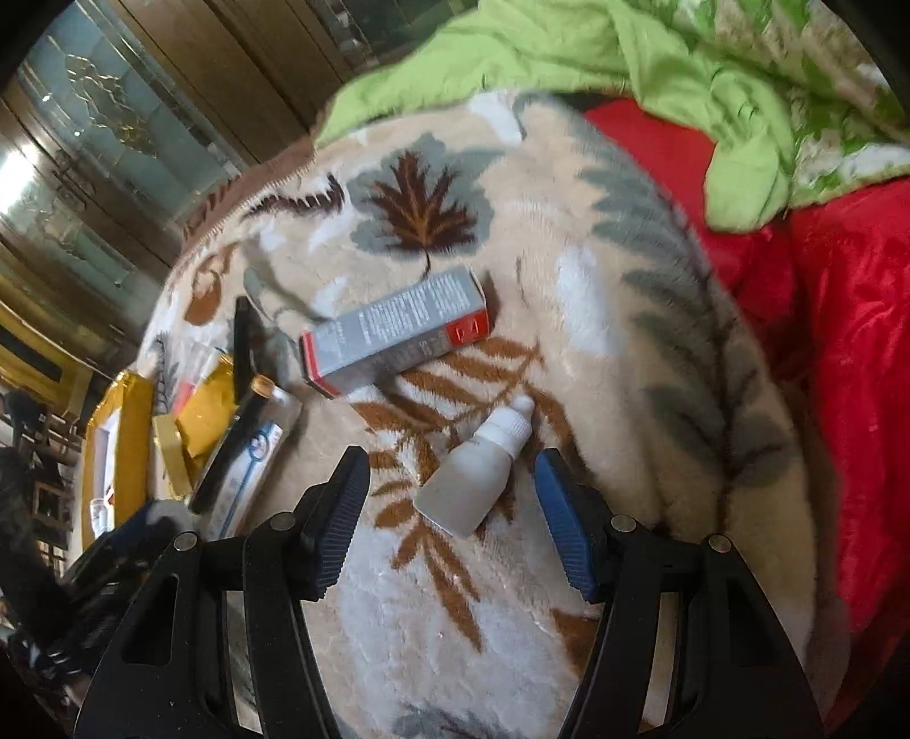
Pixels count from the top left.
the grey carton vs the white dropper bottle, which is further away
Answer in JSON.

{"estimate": "grey carton"}

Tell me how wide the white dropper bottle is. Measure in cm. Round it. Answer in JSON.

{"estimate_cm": 2}

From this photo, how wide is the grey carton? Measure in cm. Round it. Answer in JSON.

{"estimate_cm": 4}

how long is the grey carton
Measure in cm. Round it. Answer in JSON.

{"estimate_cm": 9}

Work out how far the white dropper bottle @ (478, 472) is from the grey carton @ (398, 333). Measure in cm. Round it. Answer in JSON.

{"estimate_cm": 7}

